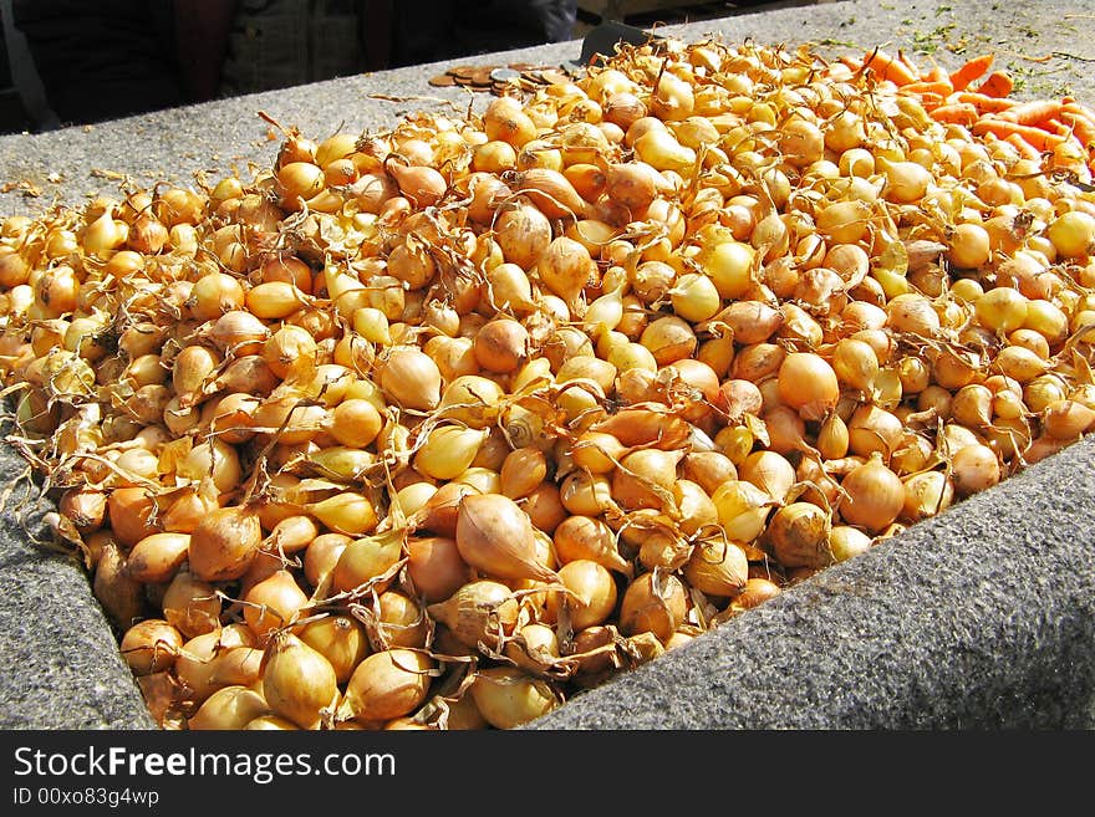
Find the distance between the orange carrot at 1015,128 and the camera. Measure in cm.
122 centimeters
